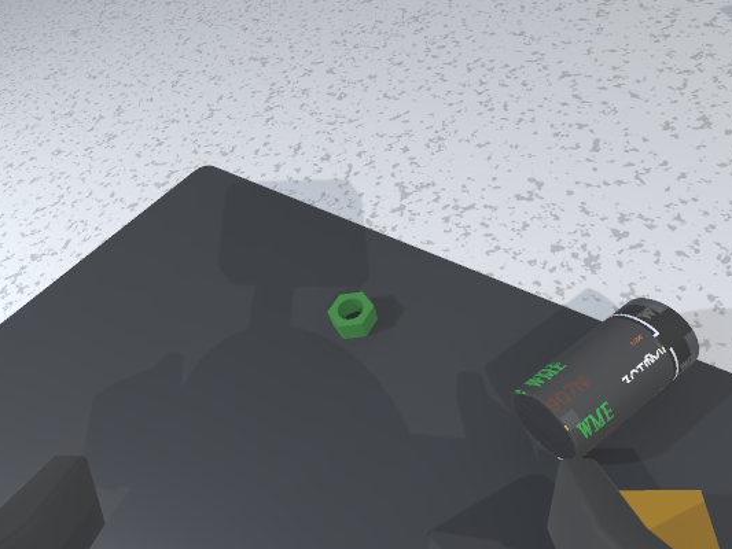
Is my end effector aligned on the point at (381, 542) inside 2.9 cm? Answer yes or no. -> No.
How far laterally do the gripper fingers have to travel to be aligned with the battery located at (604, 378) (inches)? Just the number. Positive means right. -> +2.9
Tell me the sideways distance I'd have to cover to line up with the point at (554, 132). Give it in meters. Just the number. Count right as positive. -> +0.099
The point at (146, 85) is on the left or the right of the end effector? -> left
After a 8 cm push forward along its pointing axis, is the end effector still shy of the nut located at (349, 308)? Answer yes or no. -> Yes.
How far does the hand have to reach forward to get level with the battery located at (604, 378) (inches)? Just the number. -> 1.6
